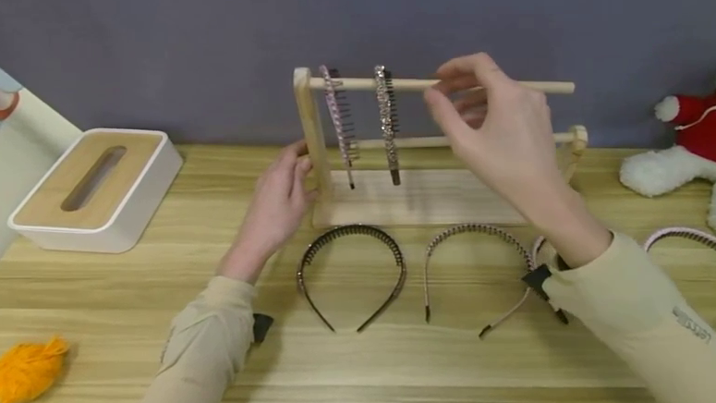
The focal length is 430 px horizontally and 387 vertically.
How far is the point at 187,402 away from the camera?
395 mm

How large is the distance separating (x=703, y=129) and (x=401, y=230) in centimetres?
44.0

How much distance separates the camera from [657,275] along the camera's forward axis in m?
0.286

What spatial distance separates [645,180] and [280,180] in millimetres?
478

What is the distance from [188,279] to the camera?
0.555m

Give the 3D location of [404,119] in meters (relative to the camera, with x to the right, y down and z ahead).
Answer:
(0.053, -0.104, 0.484)

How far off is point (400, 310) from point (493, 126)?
0.285 meters

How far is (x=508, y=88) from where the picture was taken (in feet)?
0.935

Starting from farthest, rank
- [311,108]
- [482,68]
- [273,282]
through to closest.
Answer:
[273,282] > [311,108] > [482,68]

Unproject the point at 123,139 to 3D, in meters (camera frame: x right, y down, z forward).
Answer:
(-0.318, -0.096, 0.628)

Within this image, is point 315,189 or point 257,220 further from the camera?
point 315,189

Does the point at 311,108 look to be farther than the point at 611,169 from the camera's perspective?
No

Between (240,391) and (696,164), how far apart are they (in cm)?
63.8

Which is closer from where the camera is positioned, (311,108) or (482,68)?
(482,68)

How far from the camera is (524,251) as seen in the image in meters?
0.511

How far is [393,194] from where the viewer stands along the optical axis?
595 millimetres

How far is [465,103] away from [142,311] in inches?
17.17

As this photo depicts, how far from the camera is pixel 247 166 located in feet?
2.224

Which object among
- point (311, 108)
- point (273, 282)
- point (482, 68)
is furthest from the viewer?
point (273, 282)

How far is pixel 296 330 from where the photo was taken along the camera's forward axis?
50.2 centimetres

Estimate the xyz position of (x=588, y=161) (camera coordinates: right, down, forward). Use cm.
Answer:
(34.6, -6.5, 61.1)

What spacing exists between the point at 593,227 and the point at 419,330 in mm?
254

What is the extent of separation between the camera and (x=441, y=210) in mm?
573
